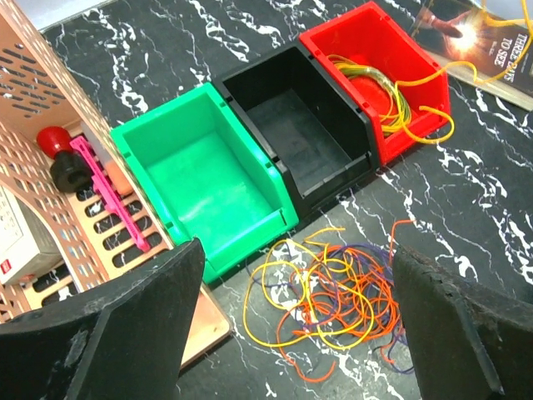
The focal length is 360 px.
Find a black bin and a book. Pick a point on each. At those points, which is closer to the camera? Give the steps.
Black bin: at (308, 125), depth ≈ 47.8 cm
Book: at (453, 32), depth ≈ 54.3 cm
Depths: 47.8 < 54.3
Answer: black bin
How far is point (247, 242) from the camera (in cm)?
38.0
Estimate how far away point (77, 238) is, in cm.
37.0
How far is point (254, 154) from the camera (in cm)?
37.2
